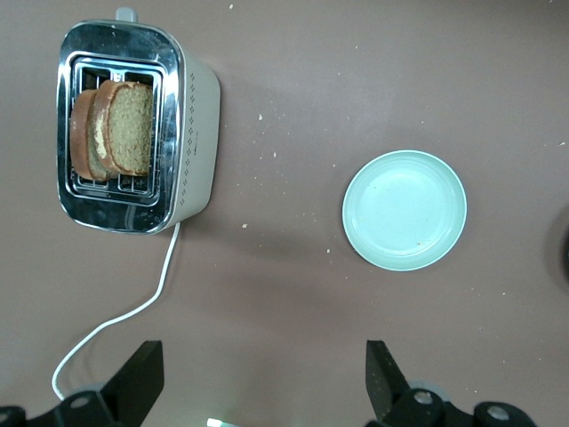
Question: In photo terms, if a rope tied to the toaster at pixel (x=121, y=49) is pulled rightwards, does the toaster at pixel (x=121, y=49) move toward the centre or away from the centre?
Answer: toward the centre

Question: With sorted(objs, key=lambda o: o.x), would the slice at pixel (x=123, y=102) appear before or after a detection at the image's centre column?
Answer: before

